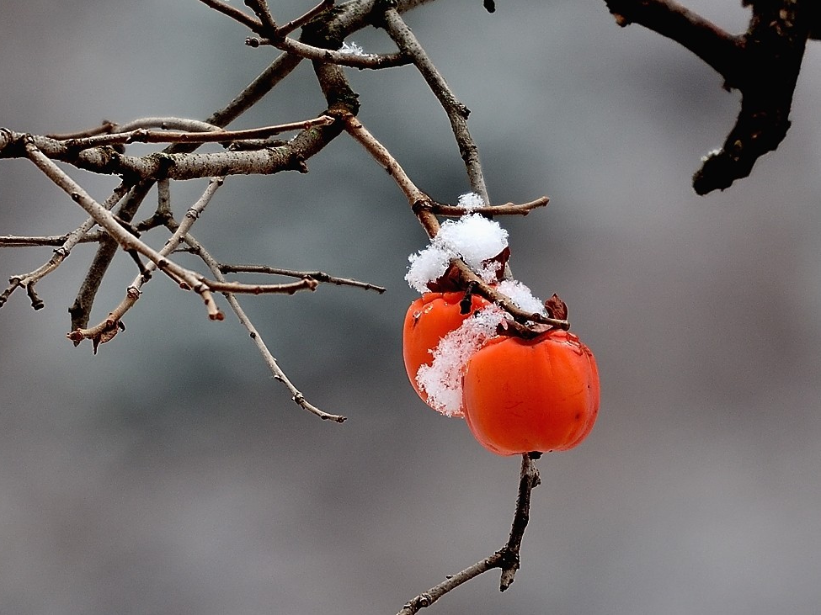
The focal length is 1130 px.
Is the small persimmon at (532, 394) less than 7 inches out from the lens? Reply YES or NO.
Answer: NO
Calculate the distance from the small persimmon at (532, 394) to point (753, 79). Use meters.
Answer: Roughly 0.274 meters.
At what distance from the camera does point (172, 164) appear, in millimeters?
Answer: Approximately 421 millimeters.
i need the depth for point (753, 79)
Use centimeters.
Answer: Roughly 60.0 centimeters.
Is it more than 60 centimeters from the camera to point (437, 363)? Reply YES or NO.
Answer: NO
